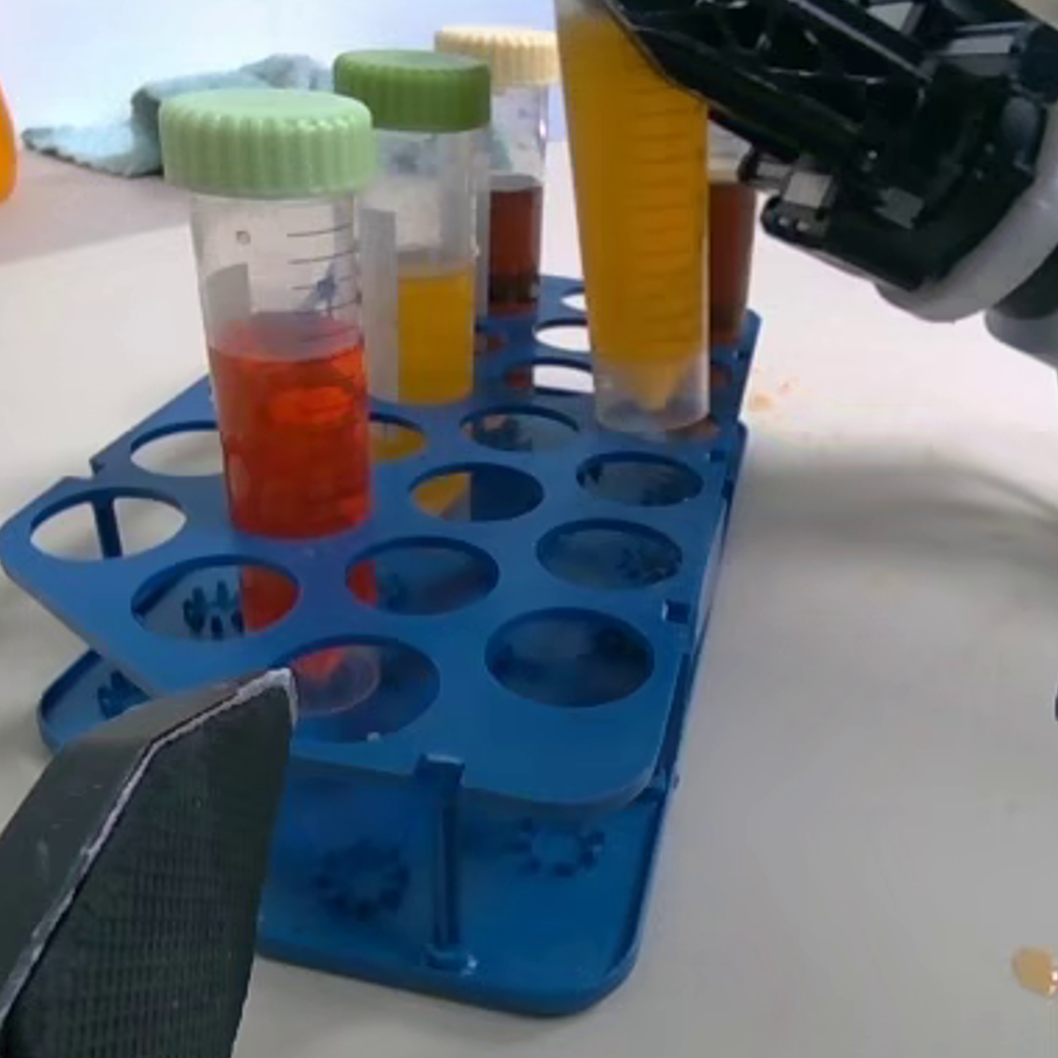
### After rotating the image 360 degrees, does the yellow-filled test tube located at x=636, y=123 appear to the left of the green screw cap located at x=232, y=143?
no

### Rotate the picture so its right edge becomes the top. Is the green screw cap located at x=232, y=143 now below or above the yellow-filled test tube located at x=636, y=123?
below

